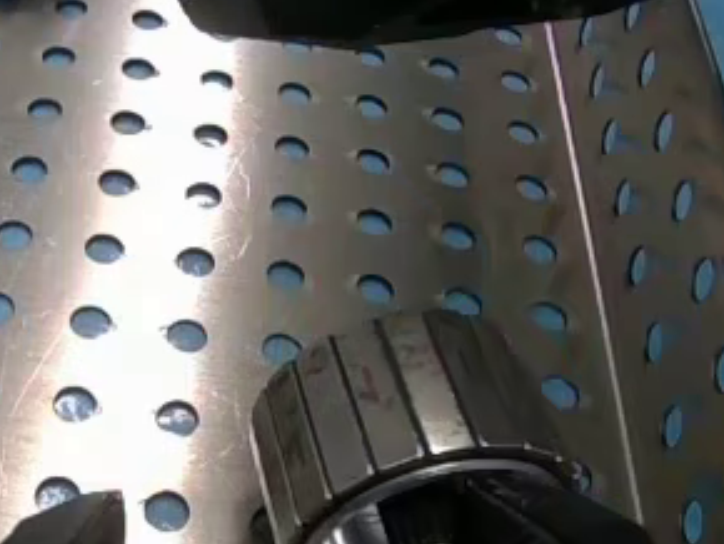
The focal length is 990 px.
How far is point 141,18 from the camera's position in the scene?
199 mm

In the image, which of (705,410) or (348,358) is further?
(705,410)

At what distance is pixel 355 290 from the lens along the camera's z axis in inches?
6.46

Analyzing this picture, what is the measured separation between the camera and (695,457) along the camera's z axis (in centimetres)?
14.5

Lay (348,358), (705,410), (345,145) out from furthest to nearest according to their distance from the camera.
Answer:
1. (345,145)
2. (705,410)
3. (348,358)

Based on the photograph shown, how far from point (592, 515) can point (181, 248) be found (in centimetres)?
9.1

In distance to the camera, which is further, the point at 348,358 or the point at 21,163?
the point at 21,163

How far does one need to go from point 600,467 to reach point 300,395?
6.0cm

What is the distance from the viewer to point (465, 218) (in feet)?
0.592

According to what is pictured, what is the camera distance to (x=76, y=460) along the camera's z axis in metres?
0.133

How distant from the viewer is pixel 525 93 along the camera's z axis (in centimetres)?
20.5

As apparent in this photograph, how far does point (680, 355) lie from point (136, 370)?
8.1 centimetres

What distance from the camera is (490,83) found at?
0.204 meters

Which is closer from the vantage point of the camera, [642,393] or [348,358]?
[348,358]

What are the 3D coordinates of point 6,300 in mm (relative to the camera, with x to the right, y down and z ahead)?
(-56, 4, 149)

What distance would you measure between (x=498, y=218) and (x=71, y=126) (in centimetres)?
7.8

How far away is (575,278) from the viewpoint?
17.7 cm

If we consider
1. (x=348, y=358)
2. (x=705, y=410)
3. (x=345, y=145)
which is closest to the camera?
(x=348, y=358)

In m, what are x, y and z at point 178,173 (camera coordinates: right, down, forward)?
(-0.033, -0.017, 0.173)

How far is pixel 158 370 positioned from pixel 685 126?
9.0 cm

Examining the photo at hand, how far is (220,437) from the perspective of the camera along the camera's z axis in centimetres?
14.1

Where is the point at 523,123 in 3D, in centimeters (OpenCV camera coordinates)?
(3.0, -2.8, 20.0)

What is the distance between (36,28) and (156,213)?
2.12 inches
